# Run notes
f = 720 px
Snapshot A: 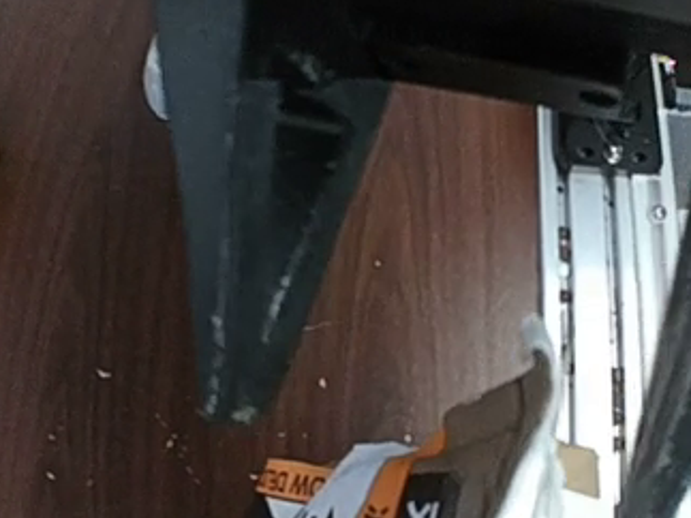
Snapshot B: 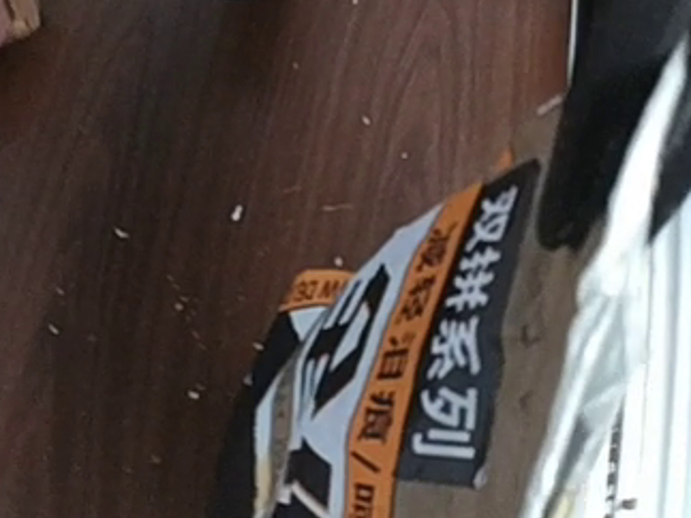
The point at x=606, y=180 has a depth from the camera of 0.09 m.
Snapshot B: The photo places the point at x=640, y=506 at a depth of 0.36 m.
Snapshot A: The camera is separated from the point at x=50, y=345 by 0.40 m.
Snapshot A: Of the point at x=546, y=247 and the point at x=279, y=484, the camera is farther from the point at x=546, y=247.
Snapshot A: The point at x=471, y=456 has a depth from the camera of 0.12 m.
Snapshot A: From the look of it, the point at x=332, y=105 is 0.13 m from the camera.
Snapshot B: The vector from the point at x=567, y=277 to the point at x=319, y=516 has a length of 0.07 m.
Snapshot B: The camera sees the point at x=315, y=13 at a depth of 0.45 m.
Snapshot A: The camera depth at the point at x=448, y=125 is 0.44 m.
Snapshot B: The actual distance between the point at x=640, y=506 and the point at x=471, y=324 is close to 0.31 m.
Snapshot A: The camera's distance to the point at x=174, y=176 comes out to 0.43 m.
